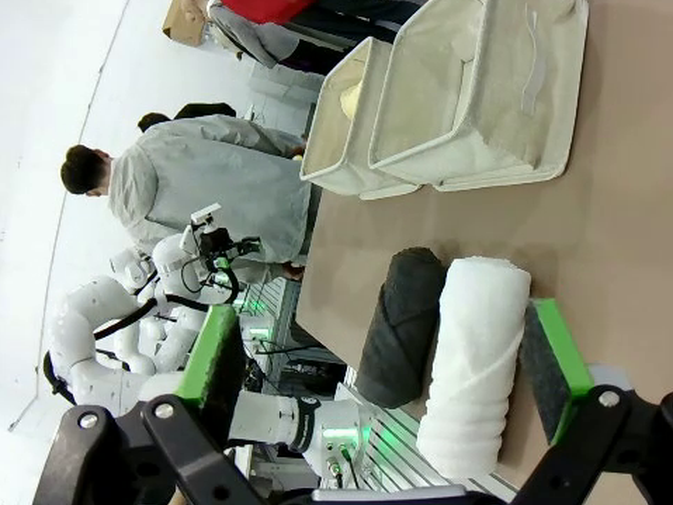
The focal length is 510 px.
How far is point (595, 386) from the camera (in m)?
0.096
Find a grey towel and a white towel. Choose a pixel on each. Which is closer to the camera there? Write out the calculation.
Grey towel: at (401, 318), depth ≈ 61.9 cm
White towel: at (484, 348), depth ≈ 45.3 cm
Comparison: 45.3 < 61.9
Answer: white towel
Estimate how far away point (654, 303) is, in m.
0.362
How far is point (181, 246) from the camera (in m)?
1.198
